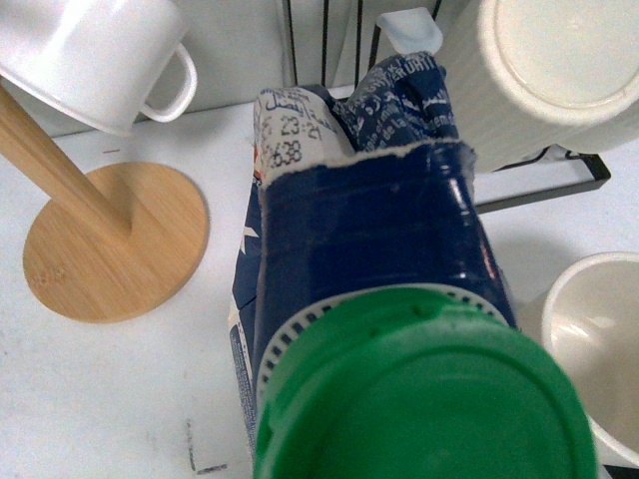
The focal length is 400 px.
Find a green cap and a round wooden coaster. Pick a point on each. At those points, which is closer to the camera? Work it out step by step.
Green cap: at (406, 384), depth ≈ 5.9 cm
Round wooden coaster: at (90, 278), depth ≈ 26.6 cm
Depths: 5.9 < 26.6
Closer: green cap
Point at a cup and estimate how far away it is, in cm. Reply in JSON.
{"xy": [90, 57], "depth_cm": 16.8}
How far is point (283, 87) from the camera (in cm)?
33.9
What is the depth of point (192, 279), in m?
0.278
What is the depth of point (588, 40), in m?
0.150
